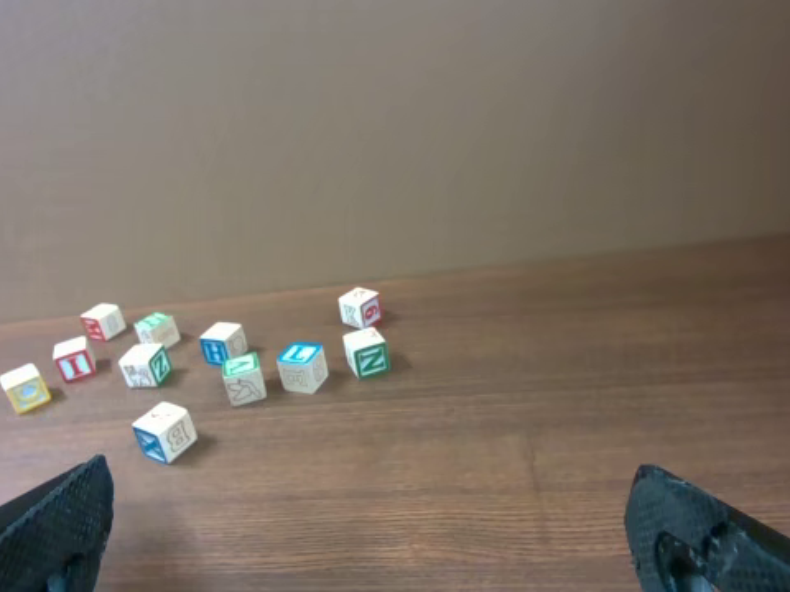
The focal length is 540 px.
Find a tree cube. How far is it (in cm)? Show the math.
Location: (165, 430)
Endpoints: (141, 450), (188, 416)
Apparent size = √((188 − 141)² + (450 − 416)²) = 58 px
Physical size ≈ 4.2 cm
Distance from the camera = focal length × physical size ÷ apparent size = 540 × 4.2 ÷ 58 = 39.1 cm
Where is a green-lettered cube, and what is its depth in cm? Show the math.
Location: (366, 344)
Endpoints: (361, 331), (373, 376)
Apparent size = √((373 − 361)² + (376 − 331)²) = 47 px
Physical size ≈ 3.9 cm
Distance from the camera = focal length × physical size ÷ apparent size = 540 × 3.9 ÷ 47 = 44.8 cm
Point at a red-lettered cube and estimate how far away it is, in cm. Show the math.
Location: (73, 356)
Endpoints: (67, 340), (80, 379)
Apparent size = √((80 − 67)² + (379 − 340)²) = 41 px
Physical size ≈ 4.1 cm
Distance from the camera = focal length × physical size ÷ apparent size = 540 × 4.1 ÷ 41 = 54.0 cm
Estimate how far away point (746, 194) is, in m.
0.569
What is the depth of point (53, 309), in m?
0.684
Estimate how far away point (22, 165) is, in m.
0.599
